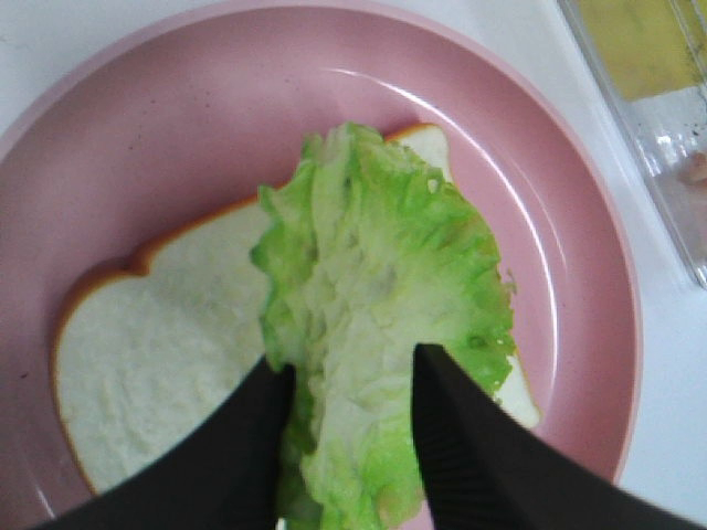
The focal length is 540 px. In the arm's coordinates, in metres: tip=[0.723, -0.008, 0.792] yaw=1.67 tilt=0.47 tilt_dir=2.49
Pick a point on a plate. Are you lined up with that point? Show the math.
Plate: at (168, 127)
Where the gripper would land: (290, 336)
Error right in the image ≈ -0.037 m
Error up in the image ≈ 0.062 m
Image right, in the arm's axes = (cos(yaw), sin(yaw)) = (cos(1.67), sin(1.67)) = (-0.099, 0.995)
Image up, in the arm's axes = (-sin(yaw), cos(yaw)) = (-0.995, -0.099)
Move = error right × image right + error up × image up = -0.037 × (-0.099, 0.995) + 0.062 × (-0.995, -0.099) = (-0.058, -0.043) m
New position = tip + move = (0.723, -0.008) + (-0.058, -0.043) = (0.665, -0.051) m
Distance to move = √((-0.058)² + (-0.043)²) = 0.072 m
Lined up (within 0.02 m)? 0.072 ≥ 0.02, so no
